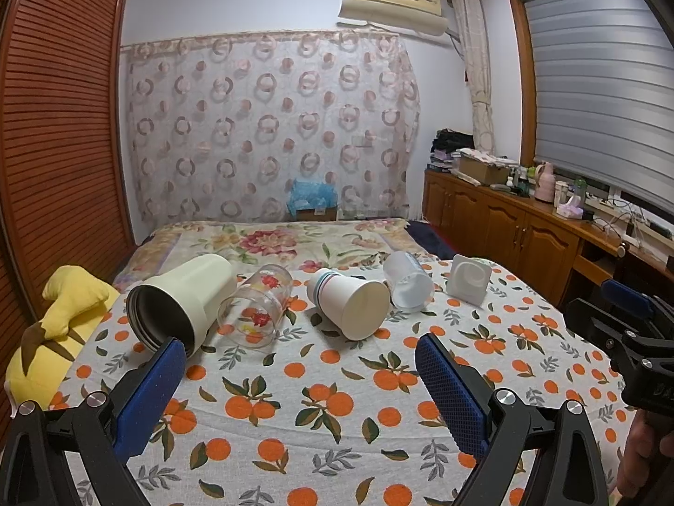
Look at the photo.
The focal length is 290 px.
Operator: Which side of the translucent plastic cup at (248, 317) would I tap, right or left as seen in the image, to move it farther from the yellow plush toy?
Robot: left
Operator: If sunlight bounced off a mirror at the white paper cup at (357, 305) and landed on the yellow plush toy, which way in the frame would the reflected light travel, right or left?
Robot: left
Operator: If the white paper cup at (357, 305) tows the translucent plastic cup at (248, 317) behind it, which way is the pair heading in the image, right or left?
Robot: right
